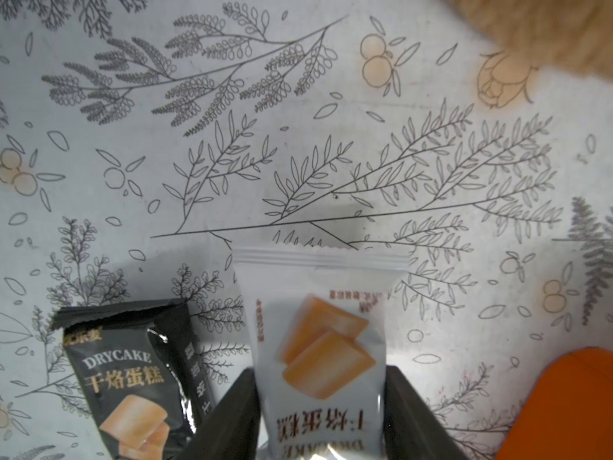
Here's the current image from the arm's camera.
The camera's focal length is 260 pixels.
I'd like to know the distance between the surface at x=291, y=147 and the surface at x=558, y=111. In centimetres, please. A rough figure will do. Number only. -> 10
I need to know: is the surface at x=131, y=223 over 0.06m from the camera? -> Yes
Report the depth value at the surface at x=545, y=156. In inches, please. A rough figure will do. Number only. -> 4
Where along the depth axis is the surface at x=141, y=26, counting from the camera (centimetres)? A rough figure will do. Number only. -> 9
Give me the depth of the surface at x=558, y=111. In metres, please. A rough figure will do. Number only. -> 0.09
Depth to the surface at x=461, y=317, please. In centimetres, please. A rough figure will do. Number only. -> 10
